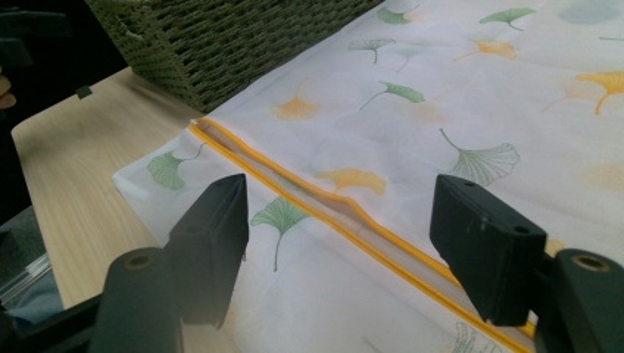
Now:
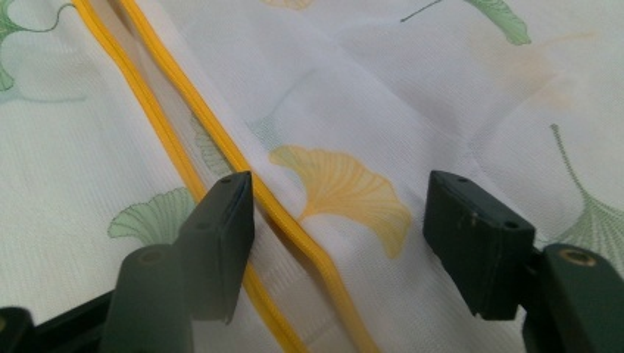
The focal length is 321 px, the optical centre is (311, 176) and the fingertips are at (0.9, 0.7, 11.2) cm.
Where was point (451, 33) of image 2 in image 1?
[385, 107]
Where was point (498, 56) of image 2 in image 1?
[409, 110]
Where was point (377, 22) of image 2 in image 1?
[348, 113]
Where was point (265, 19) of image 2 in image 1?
[294, 126]
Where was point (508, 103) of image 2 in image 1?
[419, 126]
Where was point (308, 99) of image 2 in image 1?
[325, 152]
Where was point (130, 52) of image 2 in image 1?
[238, 156]
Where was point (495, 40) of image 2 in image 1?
[406, 104]
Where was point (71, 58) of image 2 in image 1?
[209, 165]
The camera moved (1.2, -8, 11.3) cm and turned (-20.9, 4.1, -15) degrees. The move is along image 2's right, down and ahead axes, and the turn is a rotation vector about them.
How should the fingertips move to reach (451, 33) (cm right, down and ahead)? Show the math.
In image 1: (385, 107)
Lens distortion: small
Corrected for the turn = (385, 107) rotated by (20.9, -4.1, 15) degrees = (404, -5)
Disparity in x = 404 - 451 = -47 px
Pixels from centre = 404 - 311 = 93 px
Depth = (focal length * move right - pixels from centre * move ahead) / disparity = (321 * 1.2 - 93 * 11.3) / (-47) = (385.2 - 1050.9) / (-47) = -665.7 / (-47) = 14.2 cm
Right of the camera = (x - centre x) * depth / focal length = (451 - 311) * 14.2 / 321 = 6.2 cm
Down from the camera = (y - centre y) * depth / focal length = (33 - 176) * 14.2 / 321 = -6.3 cm
From the fingertips = (right, down, depth) - fingertips = (6.2, -6.3, 14.2) - (0.9, 0.7, 11.2) = (5.3, -7.0, 3.0) cm
Would closing now pinch that exact spot? no
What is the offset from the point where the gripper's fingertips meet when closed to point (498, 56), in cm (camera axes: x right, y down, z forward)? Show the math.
In image 1: (409, 110)
Lens distortion: small
Corrected for the turn = (409, 110) rotated by (20.9, -4.1, 15) degrees = (428, 7)
Disparity in x = 428 - 498 = -70 px
Pixels from centre = 428 - 311 = 117 px
Depth = (focal length * move right - pixels from centre * move ahead) / disparity = (321 * 1.2 - 117 * 11.3) / (-70) = (385.2 - 1322.1) / (-70) = -936.9 / (-70) = 13.4 cm
Right of the camera = (x - centre x) * depth / focal length = (498 - 311) * 13.4 / 321 = 7.8 cm
Down from the camera = (y - centre y) * depth / focal length = (56 - 176) * 13.4 / 321 = -5.0 cm
From the fingertips = (right, down, depth) - fingertips = (7.8, -5.0, 13.4) - (0.9, 0.7, 11.2) = (6.9, -5.7, 2.2) cm
Would closing now pinch that exact spot? no
